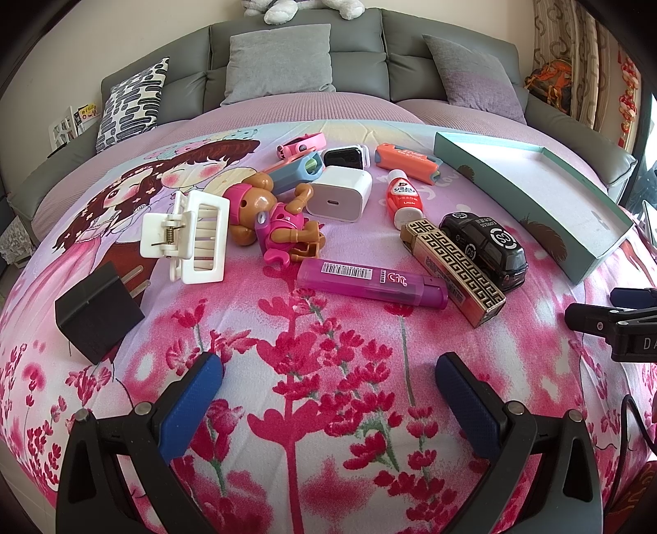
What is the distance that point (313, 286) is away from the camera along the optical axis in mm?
131

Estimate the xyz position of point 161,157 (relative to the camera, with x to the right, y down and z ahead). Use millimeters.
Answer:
(-274, -206, 311)

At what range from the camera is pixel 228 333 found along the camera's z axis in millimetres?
117

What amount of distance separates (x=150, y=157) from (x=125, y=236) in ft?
0.845

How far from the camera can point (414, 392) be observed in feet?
0.312

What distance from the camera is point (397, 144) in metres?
0.292

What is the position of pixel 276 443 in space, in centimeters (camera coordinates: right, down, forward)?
(-1.9, 6.2, 8.1)

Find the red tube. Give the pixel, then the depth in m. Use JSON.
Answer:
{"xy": [405, 195], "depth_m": 0.171}

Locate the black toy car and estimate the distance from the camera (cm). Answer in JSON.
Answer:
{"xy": [486, 248], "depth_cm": 12.5}

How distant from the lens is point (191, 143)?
350 mm

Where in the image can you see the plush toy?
[304,3]

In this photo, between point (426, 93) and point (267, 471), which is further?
point (426, 93)

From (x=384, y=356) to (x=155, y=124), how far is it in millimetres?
1192

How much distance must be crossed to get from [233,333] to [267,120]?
0.492 m

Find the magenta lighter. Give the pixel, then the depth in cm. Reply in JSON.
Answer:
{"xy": [371, 283], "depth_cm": 12.6}

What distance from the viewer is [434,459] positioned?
2.90 inches

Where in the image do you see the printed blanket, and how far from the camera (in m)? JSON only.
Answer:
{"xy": [328, 410], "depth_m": 0.091}

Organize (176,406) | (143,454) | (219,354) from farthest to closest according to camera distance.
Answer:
(219,354) > (176,406) > (143,454)

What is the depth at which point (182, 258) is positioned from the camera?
104 millimetres

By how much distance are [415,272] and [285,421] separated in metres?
0.108

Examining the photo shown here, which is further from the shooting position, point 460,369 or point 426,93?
point 426,93

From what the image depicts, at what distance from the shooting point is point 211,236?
0.442 ft
